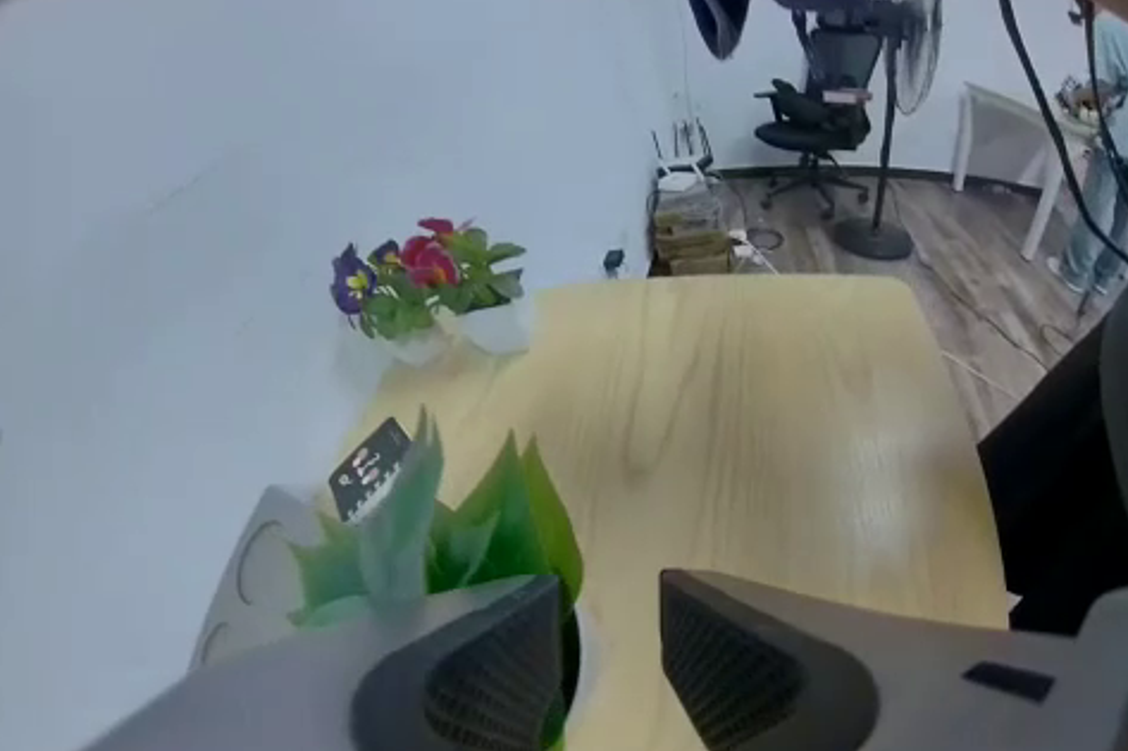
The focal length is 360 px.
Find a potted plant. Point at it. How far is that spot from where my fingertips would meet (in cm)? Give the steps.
Where the fingertips would meet: at (631, 566), depth: about 11.0 cm
Potted plant: at (492, 308), depth: about 33.6 cm
Ahead = object depth - fingertip depth = 33.6 - 11.0 = 22.6 cm
Right of the fingertips: about -11.9 cm
Down from the fingertips: about -14.4 cm
Total distance = sqrt(ahead^2 + right^2 + down^2) = sqrt(22.6^2 + (-11.9)^2 + (-14.4)^2) = 29.3 cm
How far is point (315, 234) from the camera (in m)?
0.320
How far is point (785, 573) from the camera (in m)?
0.200
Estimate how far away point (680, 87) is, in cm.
173.0
